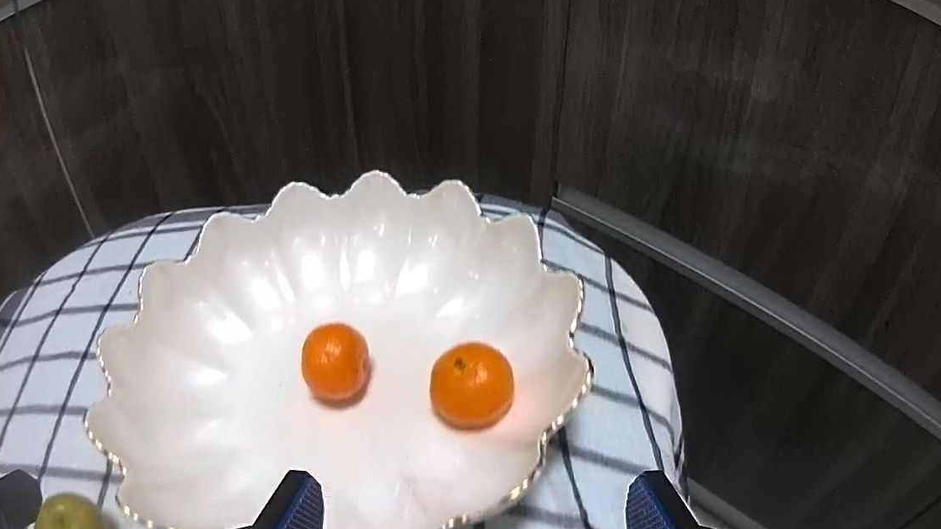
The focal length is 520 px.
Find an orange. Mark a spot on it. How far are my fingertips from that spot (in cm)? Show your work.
Where the fingertips would meet: at (478, 478), depth ~ 12.9 cm
Orange: at (469, 380), depth ~ 27.0 cm
Ahead = object depth - fingertip depth = 27.0 - 12.9 = 14.1 cm
Right of the fingertips ~ -0.4 cm
Down from the fingertips ~ -1.3 cm
Distance = sqrt(ahead**2 + right**2 + down**2) = sqrt(14.1**2 + (-0.4)**2 + (-1.3)**2) = 14.2 cm
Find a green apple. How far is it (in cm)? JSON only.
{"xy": [71, 528], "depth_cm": 20.0}
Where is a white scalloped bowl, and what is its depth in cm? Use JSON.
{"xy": [207, 410], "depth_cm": 29.4}
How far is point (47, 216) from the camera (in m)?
0.465
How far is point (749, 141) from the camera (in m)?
0.389
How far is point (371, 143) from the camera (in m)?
0.776
